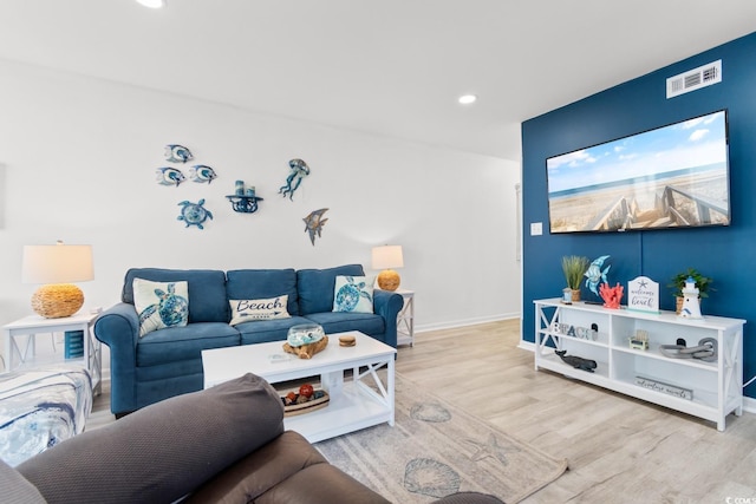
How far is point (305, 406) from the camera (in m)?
2.08
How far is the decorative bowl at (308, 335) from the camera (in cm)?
208.6
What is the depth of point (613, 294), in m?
2.78
